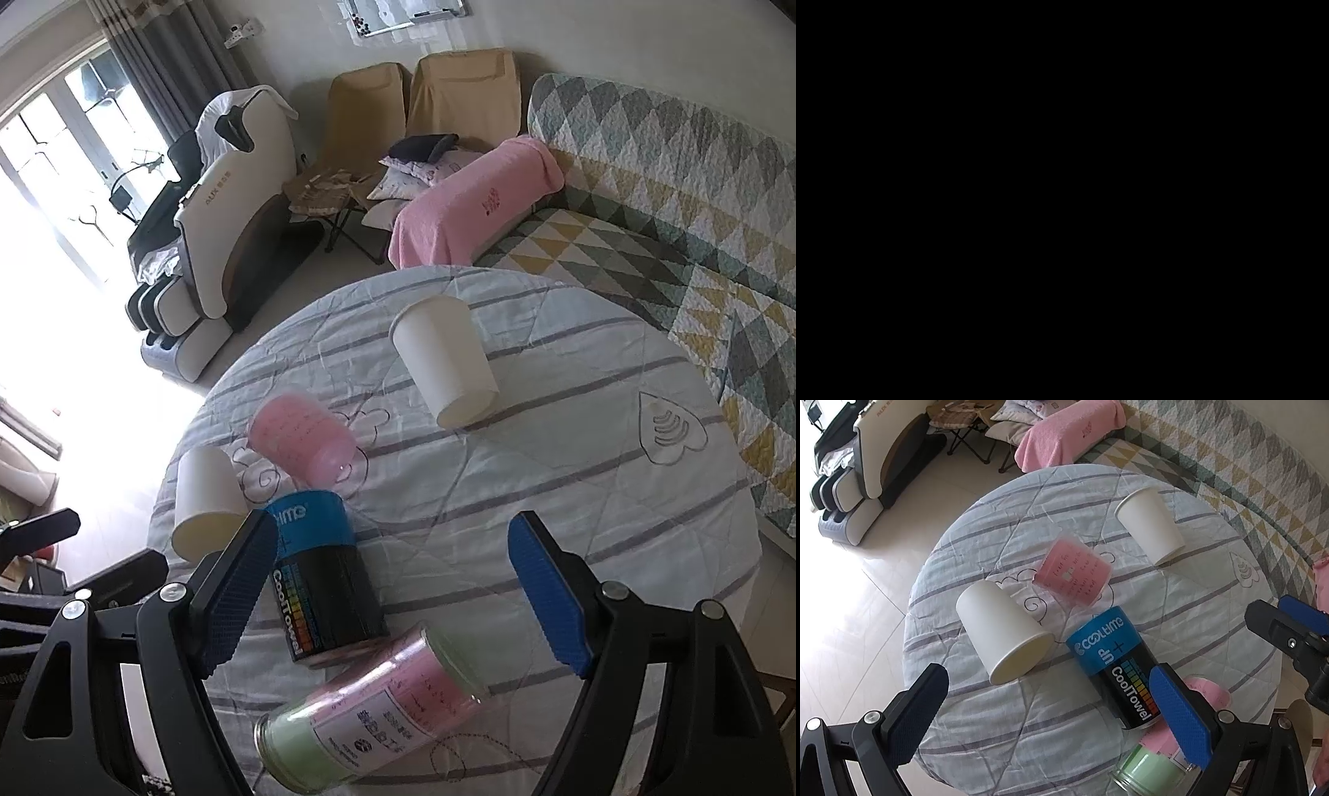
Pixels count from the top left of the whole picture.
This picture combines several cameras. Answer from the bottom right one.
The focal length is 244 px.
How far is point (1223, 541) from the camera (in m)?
0.32
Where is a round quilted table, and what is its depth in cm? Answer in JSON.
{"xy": [1013, 750], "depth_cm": 21.0}
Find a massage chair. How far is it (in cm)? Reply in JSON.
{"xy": [891, 446], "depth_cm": 102.8}
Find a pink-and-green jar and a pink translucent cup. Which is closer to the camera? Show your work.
Pink-and-green jar: pixel (1159, 762), depth ≈ 15.5 cm
Pink translucent cup: pixel (1074, 576), depth ≈ 23.7 cm
Depths: 15.5 < 23.7
Closer: pink-and-green jar
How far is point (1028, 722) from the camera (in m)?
0.22
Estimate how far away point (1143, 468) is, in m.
0.91
